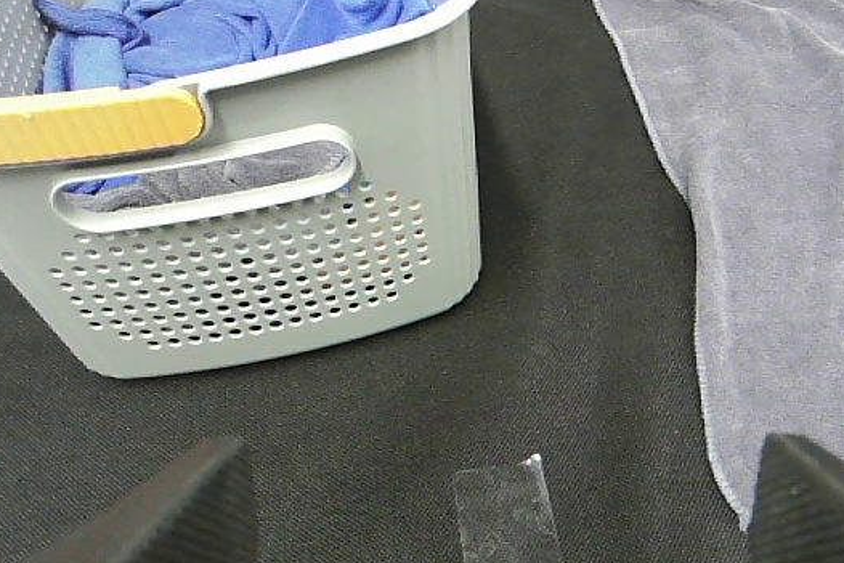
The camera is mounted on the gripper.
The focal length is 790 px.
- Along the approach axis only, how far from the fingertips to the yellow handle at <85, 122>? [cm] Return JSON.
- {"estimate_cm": 19.2}
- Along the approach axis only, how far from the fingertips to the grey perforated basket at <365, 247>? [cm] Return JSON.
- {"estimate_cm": 26.7}
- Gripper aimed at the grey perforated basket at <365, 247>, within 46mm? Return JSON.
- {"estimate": false}
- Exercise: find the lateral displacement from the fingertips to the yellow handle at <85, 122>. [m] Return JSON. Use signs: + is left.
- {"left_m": 0.148}
